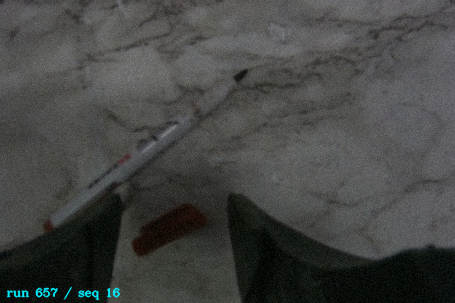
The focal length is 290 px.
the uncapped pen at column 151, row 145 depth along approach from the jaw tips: 1.8 cm
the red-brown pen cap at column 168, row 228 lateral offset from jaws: Left by 0.4 cm
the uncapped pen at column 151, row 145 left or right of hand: Left
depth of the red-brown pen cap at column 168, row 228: 15.7 cm
